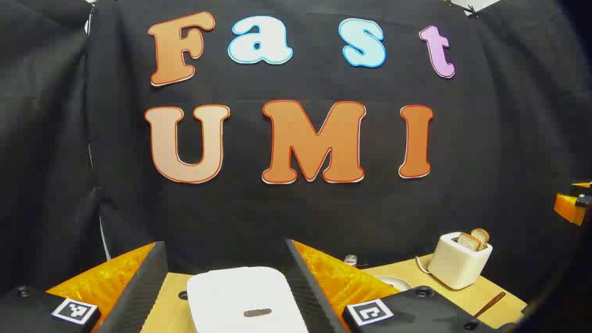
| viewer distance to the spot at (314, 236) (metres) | 0.911 |
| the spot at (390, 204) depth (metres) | 0.934 |
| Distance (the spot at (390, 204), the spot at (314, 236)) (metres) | 0.324 |
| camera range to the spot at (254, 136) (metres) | 0.839 |
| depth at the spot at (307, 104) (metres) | 0.847 |
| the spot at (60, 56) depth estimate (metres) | 0.548 |
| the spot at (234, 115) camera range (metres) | 0.823 |
